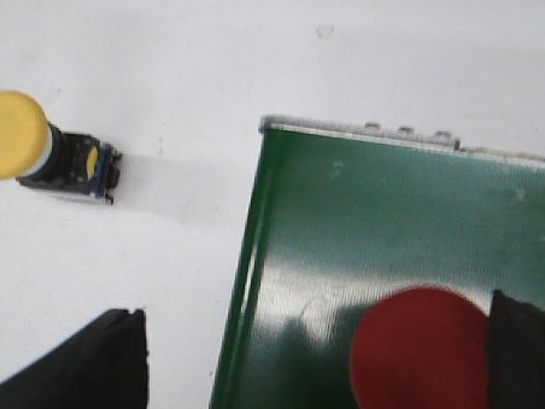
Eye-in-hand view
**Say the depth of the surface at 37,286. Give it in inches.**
Approx. 12.8in.

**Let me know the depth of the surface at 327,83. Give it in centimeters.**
Approx. 31.1cm.

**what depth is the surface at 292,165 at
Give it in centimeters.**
Approx. 23.5cm.

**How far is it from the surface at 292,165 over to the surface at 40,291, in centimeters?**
Approx. 16.9cm.

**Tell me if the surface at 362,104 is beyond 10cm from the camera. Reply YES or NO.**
YES.

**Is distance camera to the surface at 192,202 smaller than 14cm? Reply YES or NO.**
NO.

